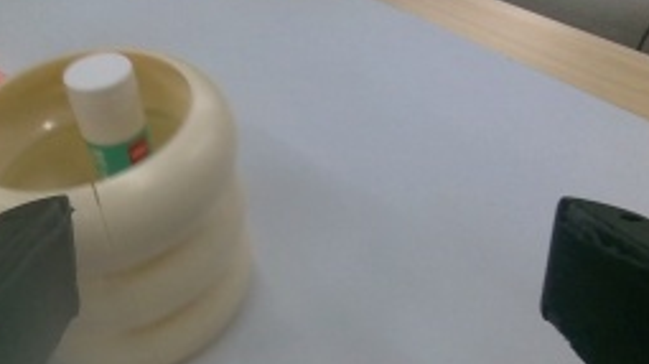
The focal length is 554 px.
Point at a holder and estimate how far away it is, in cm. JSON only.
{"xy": [126, 225], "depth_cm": 16.0}
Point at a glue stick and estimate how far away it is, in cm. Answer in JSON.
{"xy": [105, 111], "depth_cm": 18.5}
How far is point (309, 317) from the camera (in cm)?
23.4
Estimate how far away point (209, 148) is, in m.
0.18
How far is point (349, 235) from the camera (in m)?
0.26
